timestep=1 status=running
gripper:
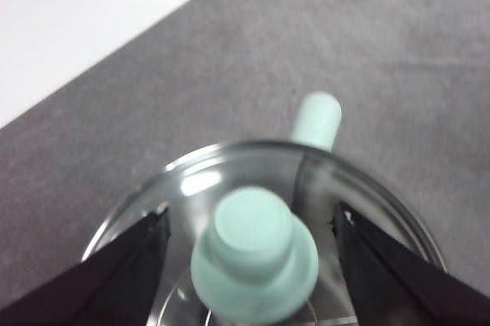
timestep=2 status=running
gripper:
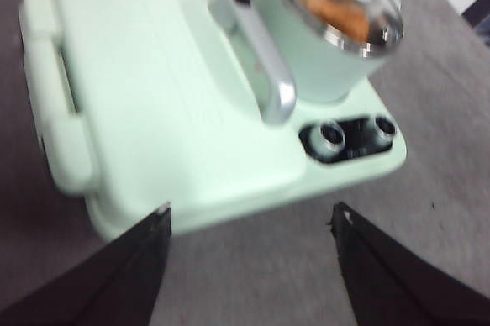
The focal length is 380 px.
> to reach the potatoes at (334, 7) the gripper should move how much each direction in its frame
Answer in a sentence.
I'd say 82 mm right, 47 mm up and 299 mm forward.
